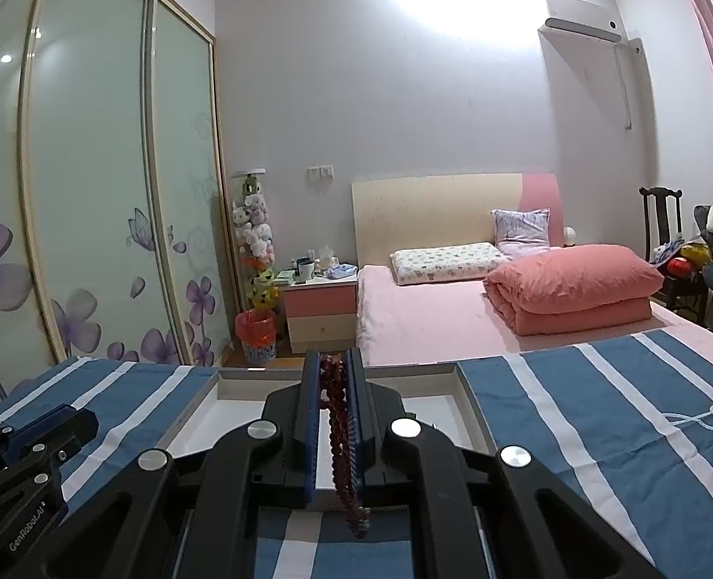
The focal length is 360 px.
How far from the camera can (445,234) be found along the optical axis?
2.260 meters

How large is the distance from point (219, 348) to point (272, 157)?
130.6 cm

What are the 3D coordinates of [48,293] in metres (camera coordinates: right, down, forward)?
(-0.919, 0.027, 0.770)

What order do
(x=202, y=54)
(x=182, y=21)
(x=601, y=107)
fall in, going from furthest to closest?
(x=601, y=107)
(x=202, y=54)
(x=182, y=21)

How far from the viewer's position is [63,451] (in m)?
0.113

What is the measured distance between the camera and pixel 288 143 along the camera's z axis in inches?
87.10

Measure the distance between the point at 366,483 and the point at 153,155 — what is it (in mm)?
1771

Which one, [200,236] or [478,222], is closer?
[200,236]

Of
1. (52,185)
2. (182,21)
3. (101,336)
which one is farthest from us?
(182,21)

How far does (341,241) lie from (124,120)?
5.079 ft

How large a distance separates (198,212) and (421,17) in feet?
6.674

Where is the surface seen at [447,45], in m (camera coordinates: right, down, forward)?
(0.663, -1.675, 1.991)

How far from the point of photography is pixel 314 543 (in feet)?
0.755

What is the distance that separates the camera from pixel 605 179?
2.180 m

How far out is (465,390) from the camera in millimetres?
396

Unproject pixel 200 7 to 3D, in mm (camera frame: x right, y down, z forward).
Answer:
(-1036, -1914, 1681)

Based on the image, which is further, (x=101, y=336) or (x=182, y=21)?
(x=182, y=21)

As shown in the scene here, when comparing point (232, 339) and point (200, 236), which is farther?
point (232, 339)

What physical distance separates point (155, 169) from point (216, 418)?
147.0cm

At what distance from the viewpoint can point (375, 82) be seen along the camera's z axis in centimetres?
208.8

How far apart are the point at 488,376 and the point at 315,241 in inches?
79.72

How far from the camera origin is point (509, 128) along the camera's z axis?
2.135 m

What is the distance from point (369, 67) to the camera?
2061 mm
